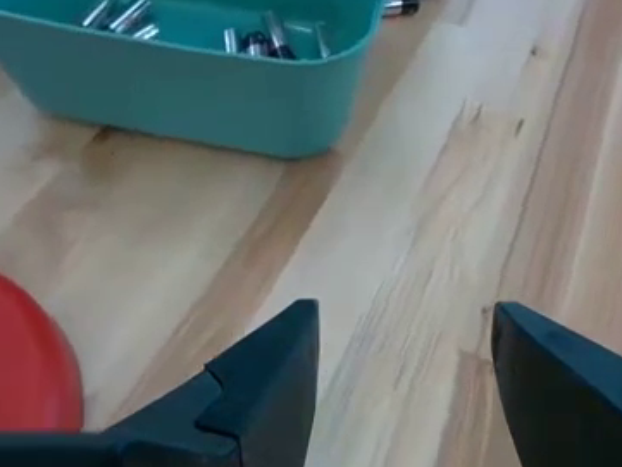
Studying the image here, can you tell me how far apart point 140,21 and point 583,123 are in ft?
0.942

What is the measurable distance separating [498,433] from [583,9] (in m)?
0.332

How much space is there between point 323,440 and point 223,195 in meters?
0.134

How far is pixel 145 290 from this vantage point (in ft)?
0.871

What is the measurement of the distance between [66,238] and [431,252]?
0.179m

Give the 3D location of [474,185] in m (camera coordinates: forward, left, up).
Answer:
(0.304, -0.091, 0.027)

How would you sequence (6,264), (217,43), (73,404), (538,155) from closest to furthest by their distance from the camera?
(73,404), (6,264), (538,155), (217,43)

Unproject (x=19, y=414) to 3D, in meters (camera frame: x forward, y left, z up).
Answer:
(0.209, 0.104, -0.065)

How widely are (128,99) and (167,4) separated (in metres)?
0.123

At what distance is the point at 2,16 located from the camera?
257mm

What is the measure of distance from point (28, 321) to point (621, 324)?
26.3 cm

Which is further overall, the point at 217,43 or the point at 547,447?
the point at 217,43

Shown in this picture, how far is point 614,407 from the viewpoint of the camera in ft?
0.202

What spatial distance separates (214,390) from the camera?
7.1 cm

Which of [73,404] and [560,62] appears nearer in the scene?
[73,404]

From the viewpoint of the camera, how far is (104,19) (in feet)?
1.181

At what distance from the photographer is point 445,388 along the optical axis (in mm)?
240

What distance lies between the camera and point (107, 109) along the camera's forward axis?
300 millimetres

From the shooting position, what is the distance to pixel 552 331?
8.6cm

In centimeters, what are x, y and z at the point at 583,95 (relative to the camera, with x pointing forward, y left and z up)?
(34.8, -17.8, 9.0)

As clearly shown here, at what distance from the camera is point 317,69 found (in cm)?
23.9

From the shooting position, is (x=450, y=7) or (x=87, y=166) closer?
(x=87, y=166)

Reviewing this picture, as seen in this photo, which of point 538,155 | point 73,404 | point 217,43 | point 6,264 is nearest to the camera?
point 73,404
